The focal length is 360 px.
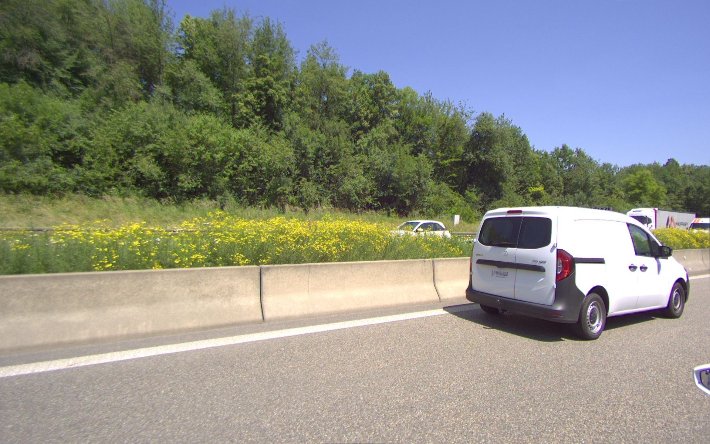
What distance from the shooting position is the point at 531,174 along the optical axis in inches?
2411

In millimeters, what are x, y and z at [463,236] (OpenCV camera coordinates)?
(1745, 181, 5982)

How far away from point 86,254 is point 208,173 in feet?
91.5

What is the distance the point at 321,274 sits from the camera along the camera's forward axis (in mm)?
6068

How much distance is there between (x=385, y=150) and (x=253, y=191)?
21.1 metres

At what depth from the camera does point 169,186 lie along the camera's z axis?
28.7 m

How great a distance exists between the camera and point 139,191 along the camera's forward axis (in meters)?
27.9

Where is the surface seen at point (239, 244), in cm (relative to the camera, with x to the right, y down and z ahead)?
(-198, 33, 611)

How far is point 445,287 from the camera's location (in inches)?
203

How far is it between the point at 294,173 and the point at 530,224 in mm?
32208

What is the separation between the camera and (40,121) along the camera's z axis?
26.2 m

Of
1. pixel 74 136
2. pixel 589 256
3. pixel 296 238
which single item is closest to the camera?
pixel 589 256

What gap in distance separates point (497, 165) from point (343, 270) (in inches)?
1966

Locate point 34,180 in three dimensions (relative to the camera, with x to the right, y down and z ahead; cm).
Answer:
(-2221, -291, 2503)

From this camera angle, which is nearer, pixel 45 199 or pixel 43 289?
pixel 43 289

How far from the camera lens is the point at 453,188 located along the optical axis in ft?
171

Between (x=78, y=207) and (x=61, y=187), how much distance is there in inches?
139

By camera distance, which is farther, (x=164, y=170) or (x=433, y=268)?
(x=164, y=170)

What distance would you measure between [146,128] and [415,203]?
92.7ft

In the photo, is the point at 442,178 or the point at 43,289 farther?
the point at 442,178

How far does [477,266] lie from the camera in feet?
15.6

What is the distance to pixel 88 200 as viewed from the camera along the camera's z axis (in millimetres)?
24556

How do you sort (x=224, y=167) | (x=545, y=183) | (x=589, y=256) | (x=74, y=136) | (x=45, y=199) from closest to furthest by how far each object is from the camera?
(x=589, y=256)
(x=45, y=199)
(x=74, y=136)
(x=224, y=167)
(x=545, y=183)
